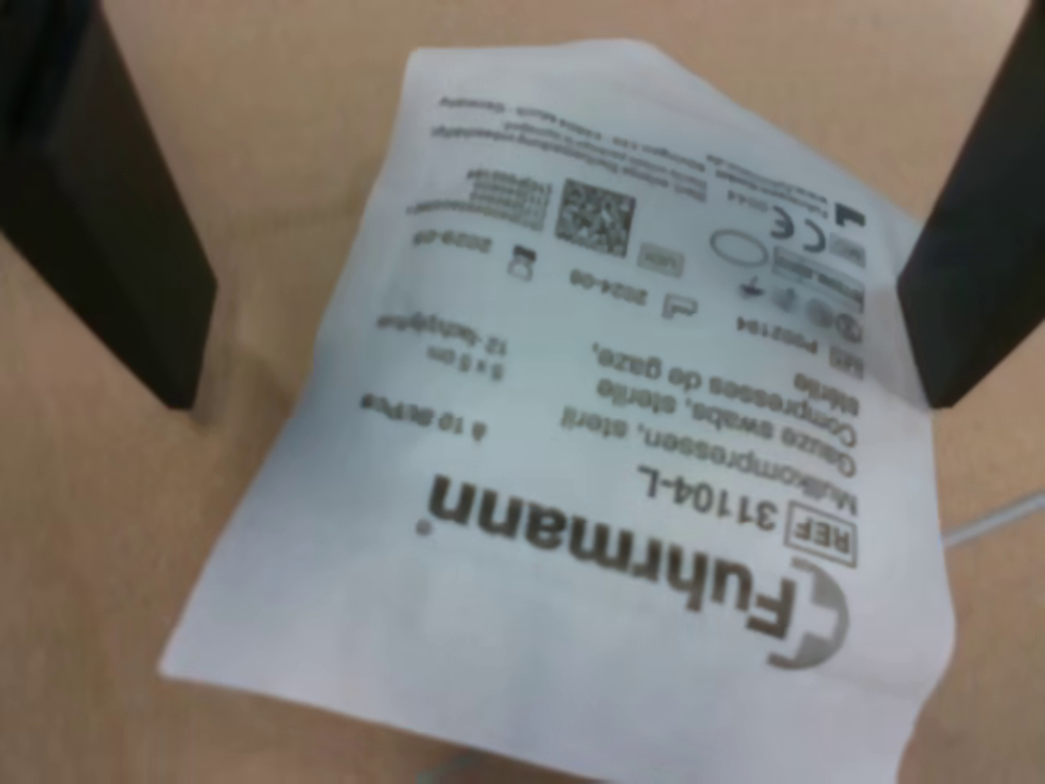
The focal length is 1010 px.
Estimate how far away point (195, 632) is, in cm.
9.4
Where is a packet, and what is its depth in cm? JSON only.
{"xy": [606, 441], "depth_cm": 9.8}
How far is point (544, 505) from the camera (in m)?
0.094
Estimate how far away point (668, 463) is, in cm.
9.7
